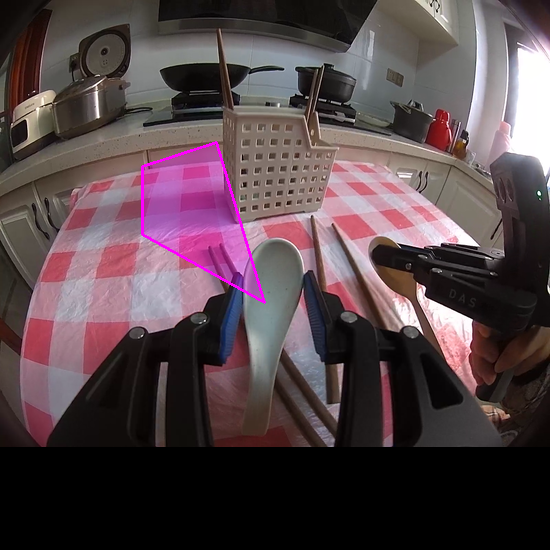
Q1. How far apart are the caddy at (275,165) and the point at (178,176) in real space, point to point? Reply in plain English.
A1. Close to 10 in.

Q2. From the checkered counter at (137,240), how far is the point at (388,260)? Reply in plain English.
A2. I'd say 11 in.

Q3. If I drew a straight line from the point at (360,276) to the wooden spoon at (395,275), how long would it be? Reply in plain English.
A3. roughly 3 in

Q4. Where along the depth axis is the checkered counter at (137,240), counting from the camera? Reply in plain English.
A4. Approximately 9 in.

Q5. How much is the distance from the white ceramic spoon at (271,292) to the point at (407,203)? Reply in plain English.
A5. They're about 17 in apart.

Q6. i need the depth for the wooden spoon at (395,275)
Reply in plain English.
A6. 7 in.

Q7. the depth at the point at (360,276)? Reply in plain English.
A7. Somewhere near 9 in.

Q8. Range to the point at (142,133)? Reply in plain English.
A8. The point at (142,133) sits about 14 in away.

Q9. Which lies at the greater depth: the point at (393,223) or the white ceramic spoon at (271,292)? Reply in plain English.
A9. The point at (393,223) is deeper.

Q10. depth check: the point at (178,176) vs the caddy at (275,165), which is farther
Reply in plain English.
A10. The point at (178,176) is the farther one.

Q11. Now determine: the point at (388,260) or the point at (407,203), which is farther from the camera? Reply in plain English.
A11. The point at (407,203) sits farther back.

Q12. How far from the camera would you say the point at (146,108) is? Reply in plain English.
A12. The point at (146,108) sits about 27 in away.

